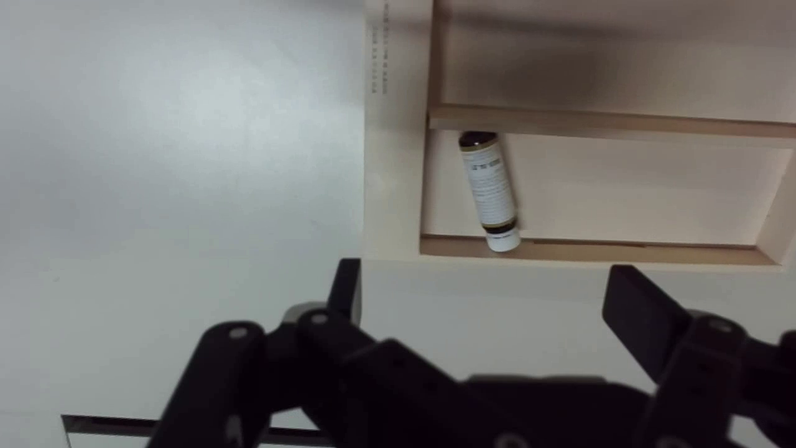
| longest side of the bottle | 82 millimetres. |
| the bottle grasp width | 24 millimetres. |
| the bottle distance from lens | 273 millimetres. |
